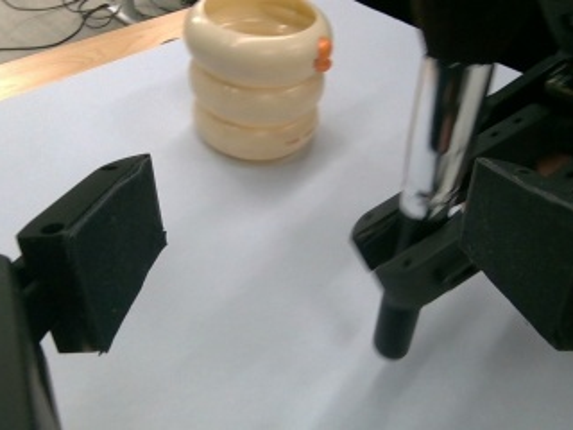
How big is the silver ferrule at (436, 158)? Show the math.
Real span ≈ 5.4 cm
Endpoints: (423, 216), (458, 63)
Span in pixels = √((458 - 423)² + (216 - 63)²) = 157 px
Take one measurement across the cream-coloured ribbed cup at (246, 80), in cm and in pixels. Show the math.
Real span ≈ 9.6 cm
Endpoints: (190, 80), (323, 80)
Span in pixels = 323 - 190 = 133 px
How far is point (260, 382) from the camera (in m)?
0.203
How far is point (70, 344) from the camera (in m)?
0.075
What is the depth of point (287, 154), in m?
0.307
